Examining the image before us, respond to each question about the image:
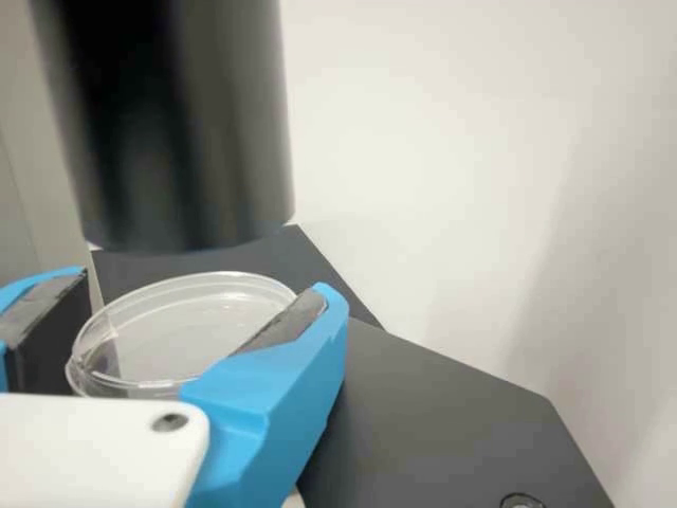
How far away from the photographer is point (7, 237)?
7.07 inches

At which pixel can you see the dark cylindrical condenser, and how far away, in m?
(170, 116), 0.074 m

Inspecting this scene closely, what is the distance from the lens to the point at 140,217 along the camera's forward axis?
0.079 meters

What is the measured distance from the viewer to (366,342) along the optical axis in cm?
18.7

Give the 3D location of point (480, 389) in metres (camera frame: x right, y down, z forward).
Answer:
(0.049, 0.047, 0.159)

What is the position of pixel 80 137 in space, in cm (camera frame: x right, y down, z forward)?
(-4.3, -1.9, 7.7)

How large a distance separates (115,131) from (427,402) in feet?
0.404

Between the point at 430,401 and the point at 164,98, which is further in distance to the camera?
the point at 430,401

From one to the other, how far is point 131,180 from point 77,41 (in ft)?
0.071

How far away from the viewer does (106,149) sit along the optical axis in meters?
0.076

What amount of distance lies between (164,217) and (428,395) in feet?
0.368

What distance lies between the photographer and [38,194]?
31.41 inches

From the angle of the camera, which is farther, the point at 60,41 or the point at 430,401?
the point at 430,401

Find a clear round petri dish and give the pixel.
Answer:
[179,328]

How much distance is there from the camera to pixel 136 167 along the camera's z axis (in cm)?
7.6

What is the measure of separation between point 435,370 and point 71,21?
14.7 centimetres

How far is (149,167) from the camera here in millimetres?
76

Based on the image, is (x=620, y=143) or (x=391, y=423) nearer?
(x=391, y=423)

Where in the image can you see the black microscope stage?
(444, 424)

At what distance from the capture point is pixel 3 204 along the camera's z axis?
176mm
